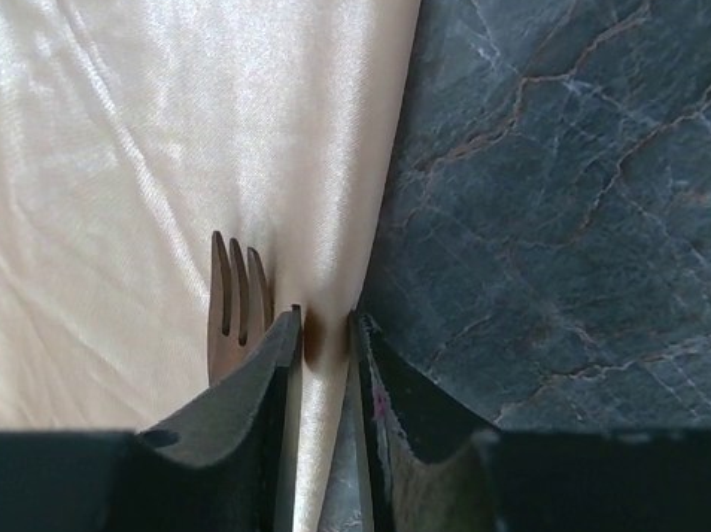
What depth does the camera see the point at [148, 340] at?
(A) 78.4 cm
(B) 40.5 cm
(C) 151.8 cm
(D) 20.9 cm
(D) 20.9 cm
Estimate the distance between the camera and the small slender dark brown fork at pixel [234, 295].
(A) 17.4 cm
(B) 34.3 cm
(A) 17.4 cm
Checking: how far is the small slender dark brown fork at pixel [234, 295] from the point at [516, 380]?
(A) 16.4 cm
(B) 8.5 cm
(B) 8.5 cm
